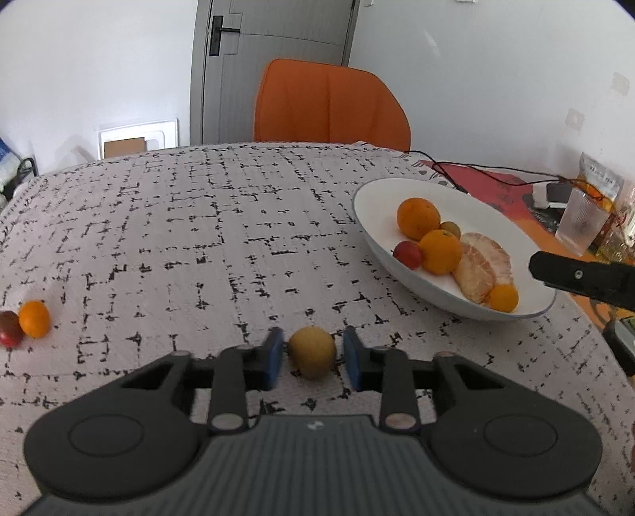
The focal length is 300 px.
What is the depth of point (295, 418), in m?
0.061
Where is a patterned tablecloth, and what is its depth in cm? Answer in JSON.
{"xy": [179, 222], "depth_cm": 24.2}
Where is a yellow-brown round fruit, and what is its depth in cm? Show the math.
Pixel: (312, 352)
Edges: (292, 362), (335, 344)
Apparent size = √((335 − 292)² + (362 − 344)²) = 47 px
Actual size ≈ 2.4 cm
Depth = focal length × actual size ÷ apparent size = 300 × 2.4 ÷ 47 = 15.3 cm
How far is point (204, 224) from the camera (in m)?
0.247
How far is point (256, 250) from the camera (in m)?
0.232
